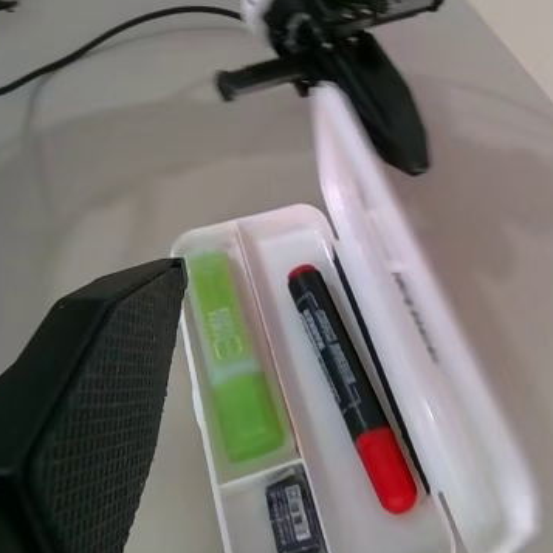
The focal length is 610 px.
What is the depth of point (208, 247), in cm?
33.0
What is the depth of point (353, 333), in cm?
30.3
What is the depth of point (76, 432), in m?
0.062
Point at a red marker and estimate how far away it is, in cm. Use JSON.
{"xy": [380, 454], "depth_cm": 24.8}
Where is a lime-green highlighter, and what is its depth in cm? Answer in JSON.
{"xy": [250, 425], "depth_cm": 26.4}
